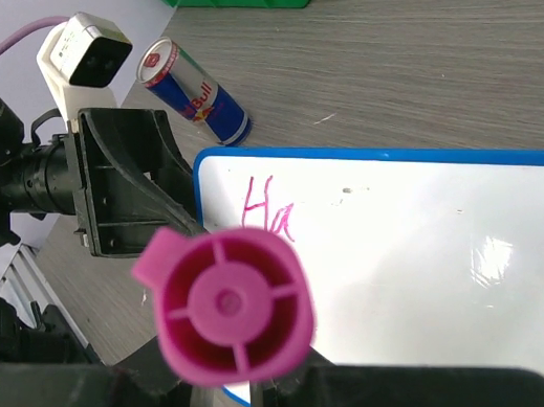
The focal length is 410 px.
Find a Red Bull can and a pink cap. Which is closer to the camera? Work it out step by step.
Red Bull can: at (169, 72), depth ≈ 39.0 cm
Pink cap: at (207, 292), depth ≈ 6.2 cm
Depths: 6.2 < 39.0
Closer: pink cap
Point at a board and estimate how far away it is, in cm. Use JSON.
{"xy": [434, 253], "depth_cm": 19.6}
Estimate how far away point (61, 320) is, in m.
0.589
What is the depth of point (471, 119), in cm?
32.5
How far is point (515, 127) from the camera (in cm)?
30.3
